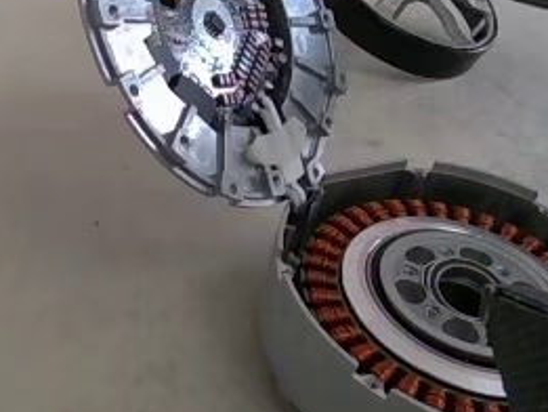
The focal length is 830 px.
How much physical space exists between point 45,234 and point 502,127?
0.176 meters

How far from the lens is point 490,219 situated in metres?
0.220

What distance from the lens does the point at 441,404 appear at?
0.557 ft

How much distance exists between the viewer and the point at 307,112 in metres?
0.216

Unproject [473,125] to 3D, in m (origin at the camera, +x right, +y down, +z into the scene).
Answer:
(0.069, -0.028, 0.314)

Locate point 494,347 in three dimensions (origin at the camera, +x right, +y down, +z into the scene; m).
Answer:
(0.026, 0.017, 0.106)

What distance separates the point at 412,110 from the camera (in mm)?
315

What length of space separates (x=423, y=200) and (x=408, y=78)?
4.66 inches

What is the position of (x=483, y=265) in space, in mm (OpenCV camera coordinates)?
(48, 14, 203)

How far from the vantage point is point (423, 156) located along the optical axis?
0.291m

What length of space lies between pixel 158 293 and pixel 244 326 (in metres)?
0.023

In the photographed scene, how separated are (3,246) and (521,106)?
20.8 centimetres

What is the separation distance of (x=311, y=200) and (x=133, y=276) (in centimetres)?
4.9

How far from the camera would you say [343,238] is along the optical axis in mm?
205

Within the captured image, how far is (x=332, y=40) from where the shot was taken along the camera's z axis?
0.758 ft

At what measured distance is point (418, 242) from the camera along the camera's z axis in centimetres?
20.6

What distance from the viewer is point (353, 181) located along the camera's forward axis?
0.719ft

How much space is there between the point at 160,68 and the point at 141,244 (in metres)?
0.063
